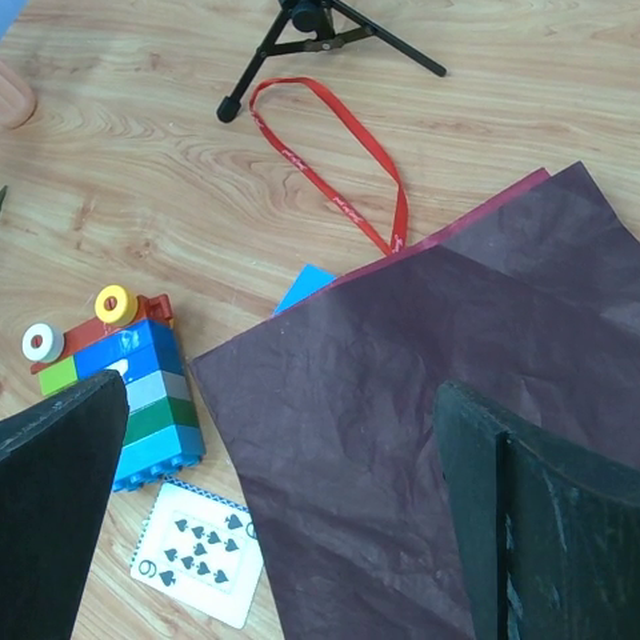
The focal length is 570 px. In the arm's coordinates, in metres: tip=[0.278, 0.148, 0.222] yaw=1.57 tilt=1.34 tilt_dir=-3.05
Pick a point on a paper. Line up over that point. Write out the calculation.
Paper: pixel (199, 559)
Going straight down, the gripper lands at: (420, 495)
Offset right in the image ≈ -0.143 m
Offset up in the image ≈ -0.031 m
Image right, in the arm's axes = (cos(yaw), sin(yaw)) = (cos(1.57), sin(1.57)) = (0.001, 1.000)
Image up, in the arm's axes = (-sin(yaw), cos(yaw)) = (-1.000, 0.001)
Move = offset right × image right + offset up × image up = -0.143 × (0.001, 1.000) + (-0.031) × (-1.000, 0.001) = (0.031, -0.143) m
Target = tip + move = (0.278, 0.148) + (0.031, -0.143) = (0.309, 0.005) m
Length of the move = √(0.031² + (-0.143)²) = 0.146 m
Lined up before moving (within 0.02 m)? 0.146 ≥ 0.02, so no
